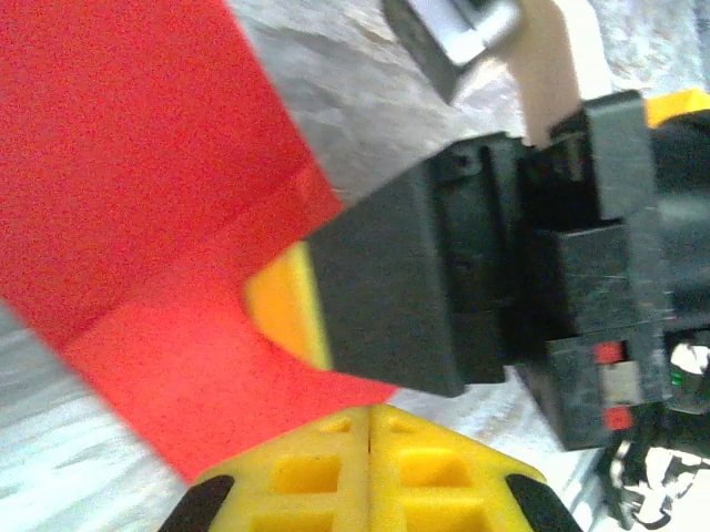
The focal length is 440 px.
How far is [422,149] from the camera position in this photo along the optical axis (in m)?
0.189

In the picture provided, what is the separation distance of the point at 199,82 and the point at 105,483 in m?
0.119

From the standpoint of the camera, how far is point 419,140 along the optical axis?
7.42 inches

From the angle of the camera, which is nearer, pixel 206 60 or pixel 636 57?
pixel 206 60

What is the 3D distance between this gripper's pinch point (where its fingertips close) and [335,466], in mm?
24

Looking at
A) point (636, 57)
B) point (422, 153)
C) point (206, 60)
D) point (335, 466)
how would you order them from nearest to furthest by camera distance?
point (335, 466) < point (206, 60) < point (422, 153) < point (636, 57)

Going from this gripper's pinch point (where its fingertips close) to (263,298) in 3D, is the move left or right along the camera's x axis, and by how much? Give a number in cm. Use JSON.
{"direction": "left", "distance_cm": 3.0}

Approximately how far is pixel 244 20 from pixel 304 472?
0.136 metres

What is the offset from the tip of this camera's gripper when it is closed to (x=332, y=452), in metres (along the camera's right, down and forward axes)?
(-0.006, -0.005, -0.022)

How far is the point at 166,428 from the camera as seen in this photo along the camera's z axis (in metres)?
0.129

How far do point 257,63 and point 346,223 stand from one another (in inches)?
2.90

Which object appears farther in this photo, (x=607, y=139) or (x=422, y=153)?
(x=422, y=153)

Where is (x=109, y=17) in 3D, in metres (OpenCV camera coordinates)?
(-0.069, -0.068, 0.117)

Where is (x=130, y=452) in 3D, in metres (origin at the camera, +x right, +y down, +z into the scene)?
(-0.066, 0.053, 0.123)

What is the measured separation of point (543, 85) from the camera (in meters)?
0.114

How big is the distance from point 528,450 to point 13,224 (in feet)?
0.836

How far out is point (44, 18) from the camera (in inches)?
4.30

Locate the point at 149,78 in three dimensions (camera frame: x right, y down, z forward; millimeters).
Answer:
(-61, -54, 124)

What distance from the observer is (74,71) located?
0.371 feet

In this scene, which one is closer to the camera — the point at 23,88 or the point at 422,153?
the point at 23,88

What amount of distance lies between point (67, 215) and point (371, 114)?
0.111 meters

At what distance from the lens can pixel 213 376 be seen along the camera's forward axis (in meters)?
0.137

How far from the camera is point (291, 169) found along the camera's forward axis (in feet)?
0.497

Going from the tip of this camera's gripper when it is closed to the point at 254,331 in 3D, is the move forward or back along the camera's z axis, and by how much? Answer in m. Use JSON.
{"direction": "forward", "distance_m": 0.052}

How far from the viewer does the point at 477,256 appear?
10.9 cm

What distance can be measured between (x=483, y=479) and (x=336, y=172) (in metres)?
0.124

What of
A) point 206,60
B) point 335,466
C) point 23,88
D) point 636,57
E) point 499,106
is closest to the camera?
point 335,466
